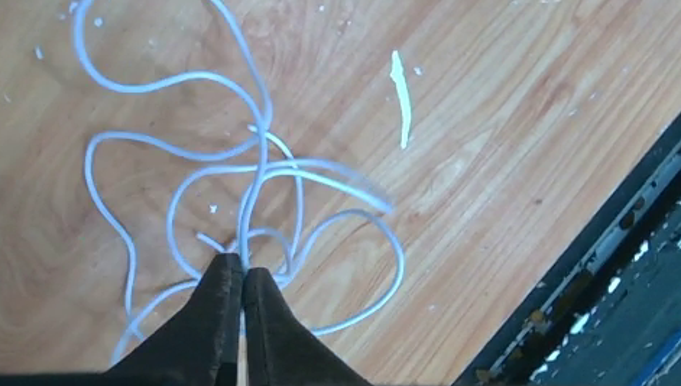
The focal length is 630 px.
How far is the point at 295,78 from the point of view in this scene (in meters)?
0.196

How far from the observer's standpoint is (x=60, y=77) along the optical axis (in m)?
0.163

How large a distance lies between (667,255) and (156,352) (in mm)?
287

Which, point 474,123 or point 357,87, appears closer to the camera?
point 357,87

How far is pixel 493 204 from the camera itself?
0.252 m

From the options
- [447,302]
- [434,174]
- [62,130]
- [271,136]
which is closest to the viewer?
[62,130]

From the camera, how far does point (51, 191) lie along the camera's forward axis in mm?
171

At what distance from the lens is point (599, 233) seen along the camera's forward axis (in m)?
0.288

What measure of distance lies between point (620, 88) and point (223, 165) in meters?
0.164

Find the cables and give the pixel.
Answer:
(201, 161)

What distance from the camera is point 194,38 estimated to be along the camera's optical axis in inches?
6.97

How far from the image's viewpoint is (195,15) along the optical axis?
0.575 ft

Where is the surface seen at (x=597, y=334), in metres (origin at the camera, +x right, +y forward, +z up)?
(0.118, 0.310, -0.066)

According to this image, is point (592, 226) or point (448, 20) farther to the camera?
point (592, 226)

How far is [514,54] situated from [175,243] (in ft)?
0.447

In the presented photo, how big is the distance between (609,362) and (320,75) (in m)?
0.214

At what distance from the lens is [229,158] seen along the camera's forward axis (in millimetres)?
194

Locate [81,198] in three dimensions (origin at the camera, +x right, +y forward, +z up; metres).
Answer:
(-0.077, 0.176, -0.002)
